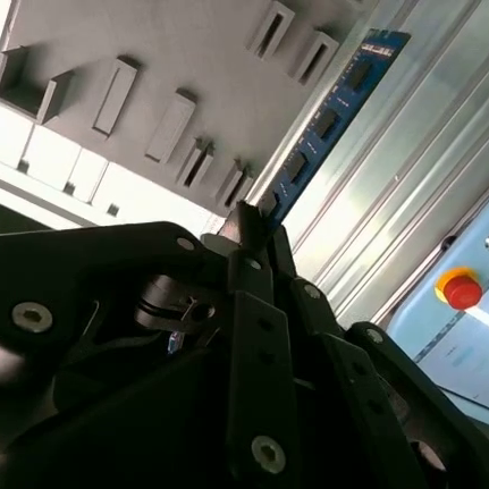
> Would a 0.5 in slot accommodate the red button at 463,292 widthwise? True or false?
false
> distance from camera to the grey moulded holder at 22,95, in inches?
Roughly 12.5 in.
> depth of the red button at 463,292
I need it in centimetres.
It's about 37.7 cm away.
